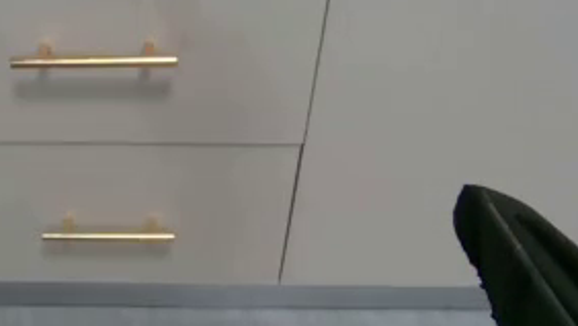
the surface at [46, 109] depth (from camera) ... 67.5 cm
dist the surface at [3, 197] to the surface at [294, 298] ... 43.9 cm
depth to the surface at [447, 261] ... 94.6 cm
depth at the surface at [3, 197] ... 74.7 cm
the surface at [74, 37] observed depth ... 63.0 cm
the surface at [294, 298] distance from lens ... 97.3 cm
